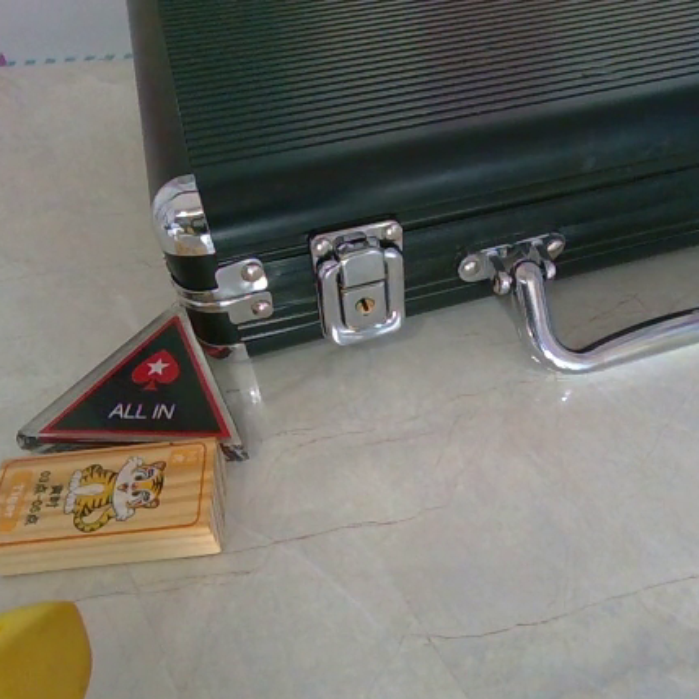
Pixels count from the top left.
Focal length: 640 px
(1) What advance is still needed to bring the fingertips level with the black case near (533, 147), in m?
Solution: approx. 0.13 metres
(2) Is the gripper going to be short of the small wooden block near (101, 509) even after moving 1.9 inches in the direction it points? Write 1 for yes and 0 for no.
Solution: 1
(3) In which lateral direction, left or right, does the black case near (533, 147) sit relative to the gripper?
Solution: right
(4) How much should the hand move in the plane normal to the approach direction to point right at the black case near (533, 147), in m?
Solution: 0.04 metres right and 0.06 metres up
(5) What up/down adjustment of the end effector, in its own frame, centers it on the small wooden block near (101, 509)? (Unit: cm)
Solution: 3 centimetres down
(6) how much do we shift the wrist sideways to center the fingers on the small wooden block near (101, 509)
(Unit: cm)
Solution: 8 centimetres left
